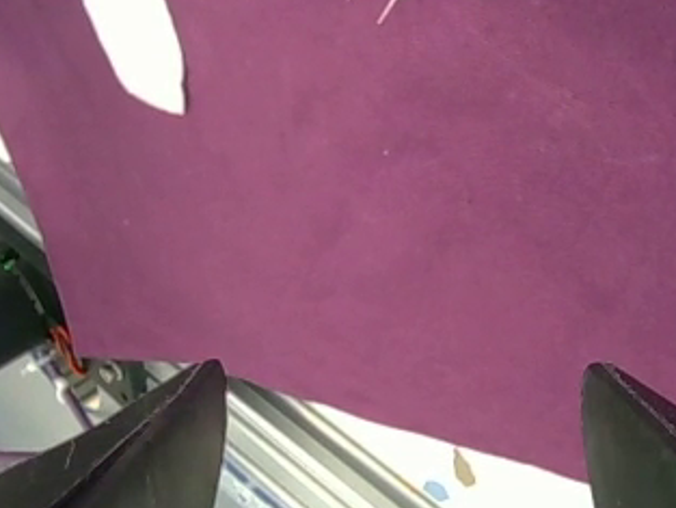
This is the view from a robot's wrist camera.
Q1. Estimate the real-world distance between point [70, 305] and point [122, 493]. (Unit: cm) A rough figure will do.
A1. ~43 cm

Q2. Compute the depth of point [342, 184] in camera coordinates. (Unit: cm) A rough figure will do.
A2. ~28 cm

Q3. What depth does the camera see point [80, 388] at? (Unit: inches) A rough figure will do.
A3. ~22 in

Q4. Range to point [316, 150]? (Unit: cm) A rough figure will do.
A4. ~28 cm

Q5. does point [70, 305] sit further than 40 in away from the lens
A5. no

